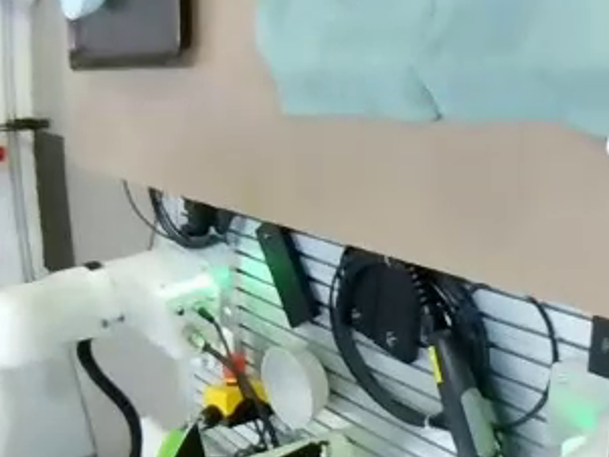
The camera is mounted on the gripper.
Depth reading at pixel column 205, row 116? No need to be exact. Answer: roughly 82 cm
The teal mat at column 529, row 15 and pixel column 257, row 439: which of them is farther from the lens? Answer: pixel column 257, row 439
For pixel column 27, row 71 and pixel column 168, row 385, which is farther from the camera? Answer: pixel column 27, row 71
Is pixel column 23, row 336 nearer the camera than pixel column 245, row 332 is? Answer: yes
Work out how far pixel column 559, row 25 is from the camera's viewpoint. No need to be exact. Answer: roughly 41 cm
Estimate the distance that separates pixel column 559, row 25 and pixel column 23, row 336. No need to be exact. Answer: roughly 79 cm
